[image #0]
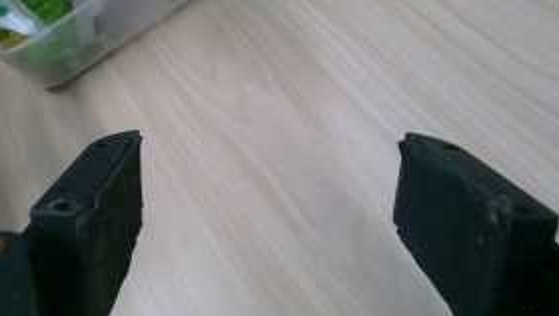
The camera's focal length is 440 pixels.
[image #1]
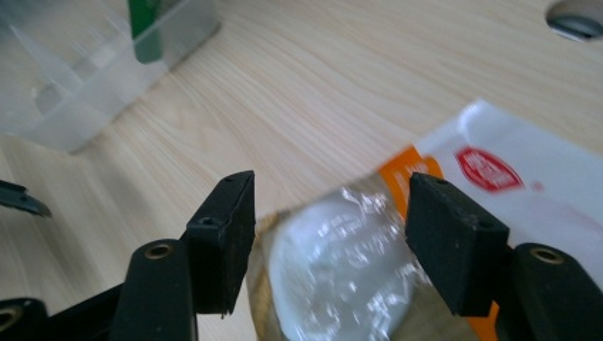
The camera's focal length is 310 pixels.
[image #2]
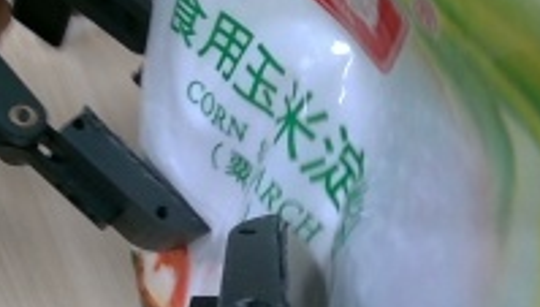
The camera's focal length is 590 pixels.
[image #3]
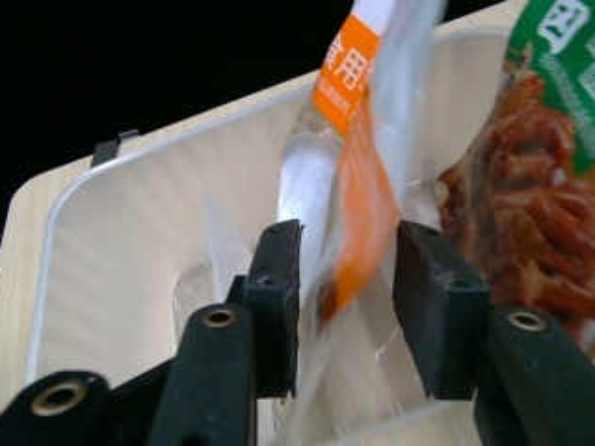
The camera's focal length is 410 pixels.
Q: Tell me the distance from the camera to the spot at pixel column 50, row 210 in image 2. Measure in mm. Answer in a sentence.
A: It's 246 mm away.
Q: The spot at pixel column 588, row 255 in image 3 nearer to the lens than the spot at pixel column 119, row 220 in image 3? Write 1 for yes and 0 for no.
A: 1
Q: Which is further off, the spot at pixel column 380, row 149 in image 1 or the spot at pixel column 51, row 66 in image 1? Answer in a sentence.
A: I'd go with the spot at pixel column 51, row 66 in image 1.
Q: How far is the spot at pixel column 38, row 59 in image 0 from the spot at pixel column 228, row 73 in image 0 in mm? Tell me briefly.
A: Straight line: 119 mm.
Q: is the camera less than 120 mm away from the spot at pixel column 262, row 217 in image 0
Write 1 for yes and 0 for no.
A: 0
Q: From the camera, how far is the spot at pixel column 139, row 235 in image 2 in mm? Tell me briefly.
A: Roughly 138 mm.
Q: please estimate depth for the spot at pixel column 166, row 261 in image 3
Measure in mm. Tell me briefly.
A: Somewhere near 250 mm.
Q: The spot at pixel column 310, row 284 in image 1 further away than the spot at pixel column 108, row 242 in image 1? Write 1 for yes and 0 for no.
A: 0
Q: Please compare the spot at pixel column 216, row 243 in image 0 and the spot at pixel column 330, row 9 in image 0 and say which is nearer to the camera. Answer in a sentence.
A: The spot at pixel column 216, row 243 in image 0 is nearer the lens.
